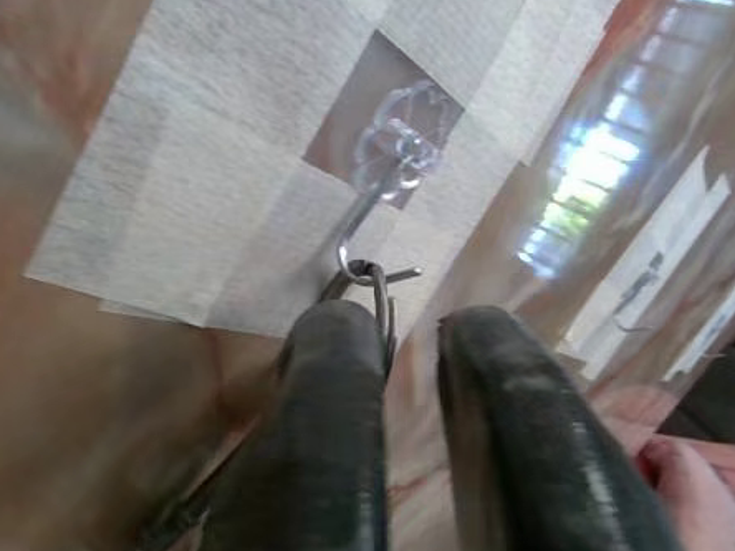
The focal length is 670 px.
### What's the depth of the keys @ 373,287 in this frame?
13.0 cm

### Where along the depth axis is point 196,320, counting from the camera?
11.0 cm

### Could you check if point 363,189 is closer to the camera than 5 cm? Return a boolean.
false

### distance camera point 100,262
9.1 cm

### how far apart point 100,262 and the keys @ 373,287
5.5 cm

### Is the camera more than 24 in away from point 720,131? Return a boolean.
false

